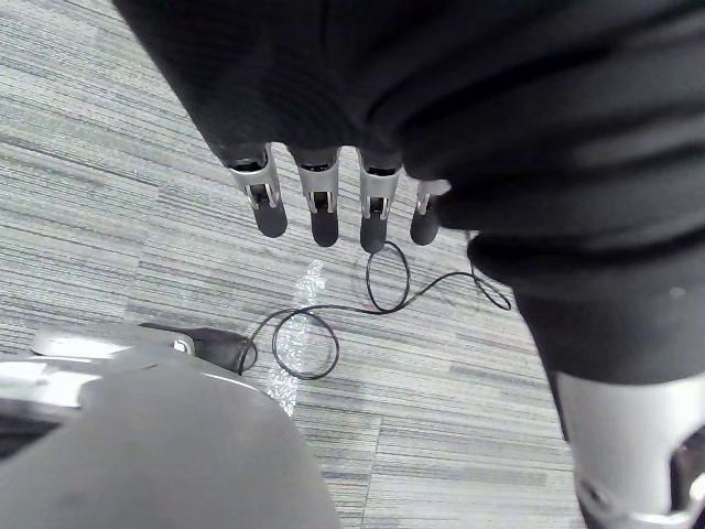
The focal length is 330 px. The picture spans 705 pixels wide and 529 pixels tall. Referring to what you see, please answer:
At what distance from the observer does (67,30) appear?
0.489 metres

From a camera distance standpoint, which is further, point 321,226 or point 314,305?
point 314,305

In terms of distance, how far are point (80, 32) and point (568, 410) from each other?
74.4 cm

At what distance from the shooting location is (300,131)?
8.4 centimetres

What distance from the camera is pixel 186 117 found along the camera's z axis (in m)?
0.545

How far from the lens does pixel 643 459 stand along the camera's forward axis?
0.224 feet

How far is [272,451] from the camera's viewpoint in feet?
0.659

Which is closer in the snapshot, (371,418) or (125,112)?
(125,112)

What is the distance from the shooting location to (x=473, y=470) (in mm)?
748

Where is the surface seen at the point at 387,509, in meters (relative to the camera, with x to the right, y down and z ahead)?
(0.049, 0.465, 0.673)

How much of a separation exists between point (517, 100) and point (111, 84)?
0.673 meters

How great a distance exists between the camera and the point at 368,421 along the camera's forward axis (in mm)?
659

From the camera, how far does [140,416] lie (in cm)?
18.4

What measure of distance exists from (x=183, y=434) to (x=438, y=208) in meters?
0.187

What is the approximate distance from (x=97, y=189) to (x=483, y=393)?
0.819 meters

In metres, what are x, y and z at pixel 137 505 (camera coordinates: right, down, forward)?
(-0.101, 0.102, 0.149)

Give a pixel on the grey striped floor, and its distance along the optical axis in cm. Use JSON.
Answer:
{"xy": [99, 209], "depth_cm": 50.2}

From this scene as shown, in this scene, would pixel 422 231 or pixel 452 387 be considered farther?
pixel 452 387
